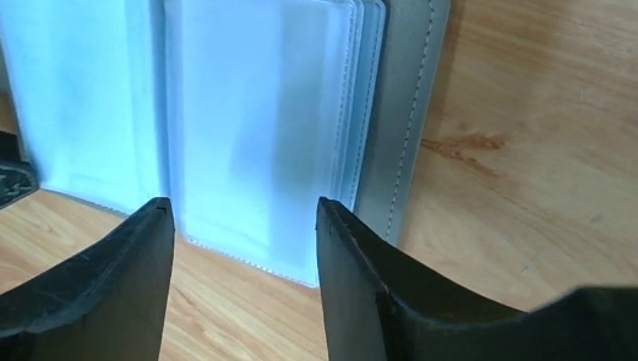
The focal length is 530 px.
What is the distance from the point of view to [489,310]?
78 millimetres

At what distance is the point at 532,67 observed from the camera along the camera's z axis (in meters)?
0.135

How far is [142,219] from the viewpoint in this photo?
12.2cm

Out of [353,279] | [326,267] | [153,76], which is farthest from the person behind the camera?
[153,76]

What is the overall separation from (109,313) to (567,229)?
12.1 centimetres

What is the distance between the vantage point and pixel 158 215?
0.417 feet

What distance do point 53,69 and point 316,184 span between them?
0.100 meters

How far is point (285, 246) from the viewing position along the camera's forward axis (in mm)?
174

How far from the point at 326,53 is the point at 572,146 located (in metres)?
0.066

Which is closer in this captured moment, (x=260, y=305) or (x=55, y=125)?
(x=55, y=125)

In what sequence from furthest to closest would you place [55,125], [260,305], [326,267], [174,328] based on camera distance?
[174,328], [260,305], [55,125], [326,267]

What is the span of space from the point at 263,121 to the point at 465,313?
0.096 meters

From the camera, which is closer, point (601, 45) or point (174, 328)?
point (601, 45)

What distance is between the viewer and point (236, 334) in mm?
223

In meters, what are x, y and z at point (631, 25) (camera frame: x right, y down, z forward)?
(0.068, -0.035, 0.124)

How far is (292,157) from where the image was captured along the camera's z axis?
15.8 centimetres

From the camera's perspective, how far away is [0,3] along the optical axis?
0.161 m

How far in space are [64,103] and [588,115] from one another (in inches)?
6.34

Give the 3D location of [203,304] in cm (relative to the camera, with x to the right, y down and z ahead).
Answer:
(-5.0, 5.3, 22.2)

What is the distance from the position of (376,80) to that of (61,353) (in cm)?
10.7

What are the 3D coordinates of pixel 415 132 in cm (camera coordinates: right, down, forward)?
(2.6, -1.3, 14.9)

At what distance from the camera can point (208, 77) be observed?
15.4 cm

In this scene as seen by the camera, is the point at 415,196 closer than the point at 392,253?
No
